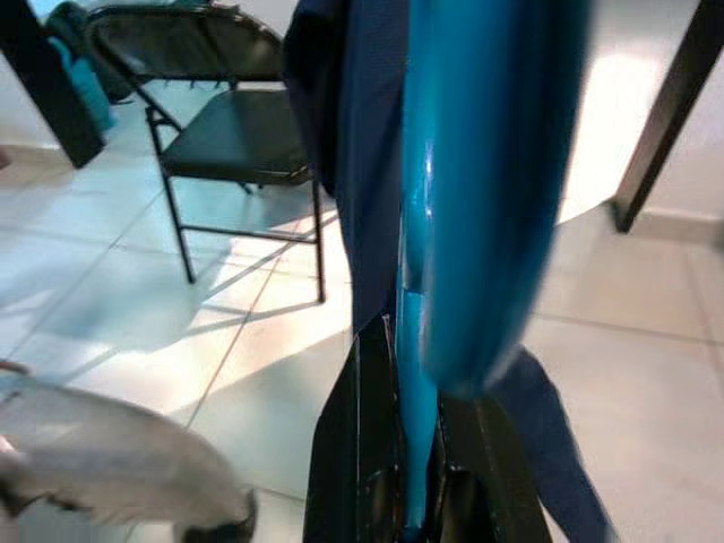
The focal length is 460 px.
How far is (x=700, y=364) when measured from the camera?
2.977 ft

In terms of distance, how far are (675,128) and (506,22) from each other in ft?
3.867

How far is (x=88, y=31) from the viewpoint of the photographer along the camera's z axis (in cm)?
86.4

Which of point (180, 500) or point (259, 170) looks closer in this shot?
point (180, 500)

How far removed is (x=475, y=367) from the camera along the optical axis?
0.062m

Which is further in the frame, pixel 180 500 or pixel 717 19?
pixel 717 19

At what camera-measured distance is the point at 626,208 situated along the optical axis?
3.789ft

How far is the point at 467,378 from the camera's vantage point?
6.2cm

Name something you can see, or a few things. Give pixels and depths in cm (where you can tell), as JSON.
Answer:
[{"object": "blue bar", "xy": [475, 182], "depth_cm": 5.3}, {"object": "black folding chair", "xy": [227, 137]}]

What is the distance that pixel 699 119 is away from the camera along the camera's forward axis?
3.129ft

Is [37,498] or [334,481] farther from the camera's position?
[37,498]

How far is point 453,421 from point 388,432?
0.033 feet

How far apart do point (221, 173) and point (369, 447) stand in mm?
981

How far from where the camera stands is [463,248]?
5.5cm

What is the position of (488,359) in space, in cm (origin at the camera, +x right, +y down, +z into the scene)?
(1.7, 1.2, 6.1)

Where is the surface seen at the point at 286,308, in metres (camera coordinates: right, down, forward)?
(-0.176, 0.102, 1.122)

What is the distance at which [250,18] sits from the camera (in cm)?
78.2

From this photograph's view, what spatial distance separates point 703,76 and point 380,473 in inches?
46.15
